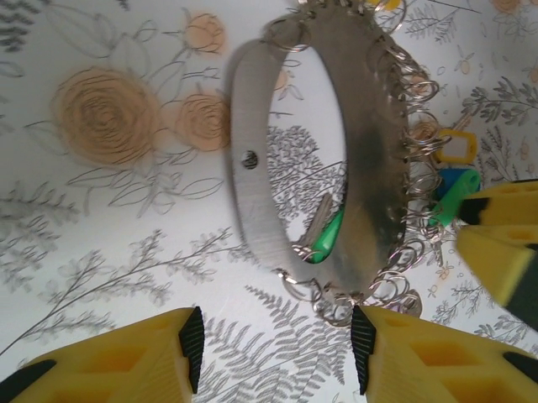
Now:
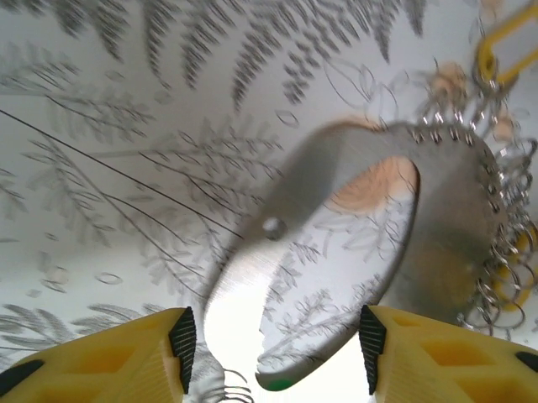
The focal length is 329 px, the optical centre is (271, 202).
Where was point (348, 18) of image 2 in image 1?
out of view
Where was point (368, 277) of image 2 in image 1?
[147, 233]
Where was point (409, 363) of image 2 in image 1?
on the gripper
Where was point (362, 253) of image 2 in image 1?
[134, 209]
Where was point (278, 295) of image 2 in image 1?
[35, 262]
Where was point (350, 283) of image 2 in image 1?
[126, 241]
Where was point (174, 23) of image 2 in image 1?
out of view
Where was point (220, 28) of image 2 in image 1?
out of view
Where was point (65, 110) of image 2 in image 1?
out of view
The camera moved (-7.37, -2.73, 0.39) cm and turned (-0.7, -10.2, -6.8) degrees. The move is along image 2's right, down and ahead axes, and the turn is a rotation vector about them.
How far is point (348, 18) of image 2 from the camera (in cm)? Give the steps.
In image 1: out of view, so can't triangulate
Depth by eye: about 12.9 cm
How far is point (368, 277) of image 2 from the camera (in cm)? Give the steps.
In image 1: (147, 233)
Lens distortion: small
Without the rotation = (147, 233) rotated by (0.7, 10.2, 6.8) degrees = (208, 217)
Disparity in x = 208 - 368 = -160 px
Pixels from centre = 208 - 271 = -63 px
Depth = (focal length * move right - pixels from centre * move ahead) / disparity = (329 * (-7.37) - (-63) * 0.39) / (-160) = (-2424.73 - (-24.57)) / (-160) = -2400.16 / (-160) = 15.0 cm
